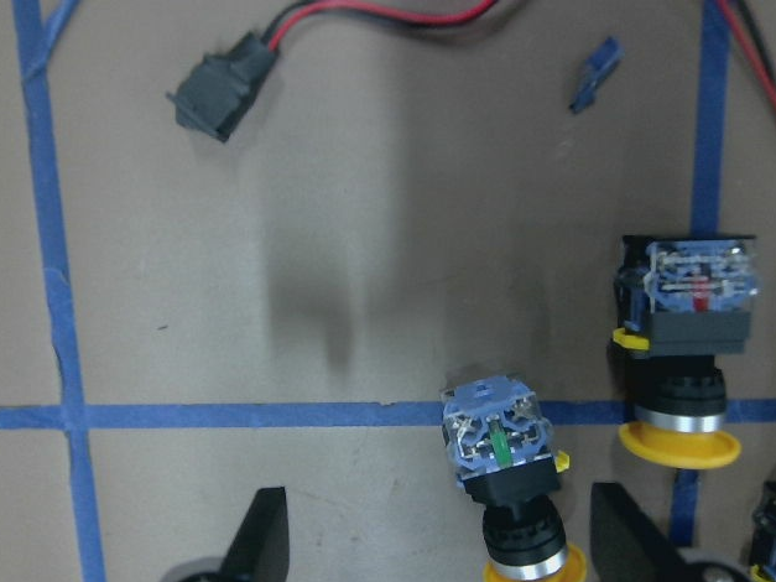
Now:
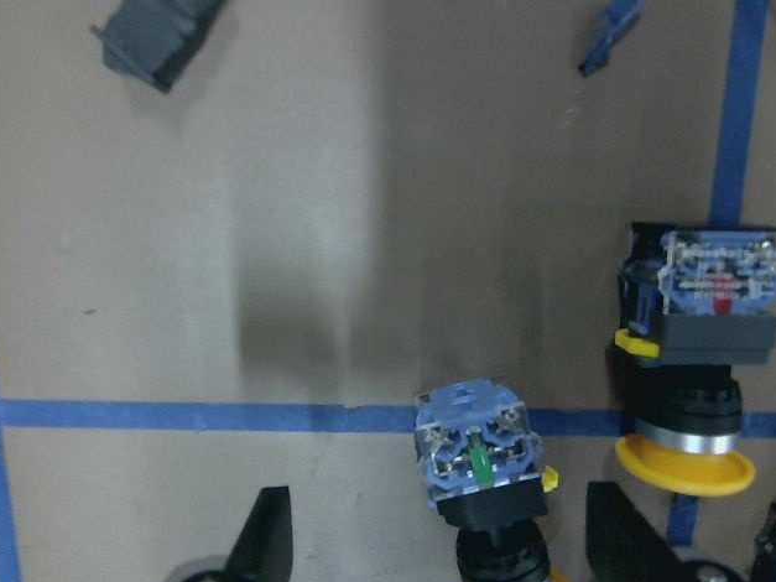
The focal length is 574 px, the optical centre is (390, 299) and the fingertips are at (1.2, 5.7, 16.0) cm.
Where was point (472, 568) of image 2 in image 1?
[497, 540]
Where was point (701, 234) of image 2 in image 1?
[678, 244]
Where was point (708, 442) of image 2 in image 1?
[697, 422]
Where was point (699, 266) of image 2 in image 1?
[679, 271]
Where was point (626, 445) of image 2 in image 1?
[629, 430]
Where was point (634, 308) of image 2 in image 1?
[628, 310]
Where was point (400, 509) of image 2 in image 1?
[432, 493]
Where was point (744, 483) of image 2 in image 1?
[731, 456]
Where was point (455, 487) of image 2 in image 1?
[479, 468]
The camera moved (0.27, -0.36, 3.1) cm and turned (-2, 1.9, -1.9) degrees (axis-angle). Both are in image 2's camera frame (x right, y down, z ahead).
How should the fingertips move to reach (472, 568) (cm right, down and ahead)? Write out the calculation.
Match in image 1: (497, 540)
Lens distortion: small
Without the rotation = (497, 540) rotated by (2, -1.9, 1.9) degrees = (469, 519)
Parallax in y = 519 − 568 = -49 px
Pixels from centre = 519 − 299 = 220 px
Depth = (focal length × move down − pixels from centre × move ahead) ÷ parallax = (574 × (-0.36) − 220 × 3.1) ÷ (-49) = (-206.64 − 682) ÷ (-49) = -888.64 ÷ (-49) = 18.1 cm
Right of the camera = (x − centre x) × depth ÷ focal length = (472 − 390) × 18.1 ÷ 574 = 2.6 cm
Down from the camera = (y − centre y) × depth ÷ focal length = (568 − 299) × 18.1 ÷ 574 = 8.5 cm
From the fingertips = (right, down, depth) − fingertips = (2.6, 8.5, 18.1) − (1.2, 5.7, 16.0) = (1.4, 2.8, 2.1) cm
Between the fingers? no
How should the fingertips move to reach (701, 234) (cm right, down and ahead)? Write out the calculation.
Match in image 1: (678, 244)
Lens distortion: small
Without the rotation = (678, 244) rotated by (2, -1.9, 1.9) degrees = (658, 234)
Parallax in x = 658 − 701 = -43 px
Pixels from centre = 658 − 390 = 268 px
Depth = (focal length × move right − pixels from centre × move ahead) ÷ parallax = (574 × 0.27 − 268 × 3.1) ÷ (-43) = (154.98 − 830.8) ÷ (-43) = -675.82 ÷ (-43) = 15.7 cm
Right of the camera = (x − centre x) × depth ÷ focal length = (701 − 390) × 15.7 ÷ 574 = 8.5 cm
Down from the camera = (y − centre y) × depth ÷ focal length = (234 − 299) × 15.7 ÷ 574 = -1.8 cm
From the fingertips = (right, down, depth) − fingertips = (8.5, -1.8, 15.7) − (1.2, 5.7, 16.0) = (7.3, -7.5, -0.3) cm
Between the fingers? no
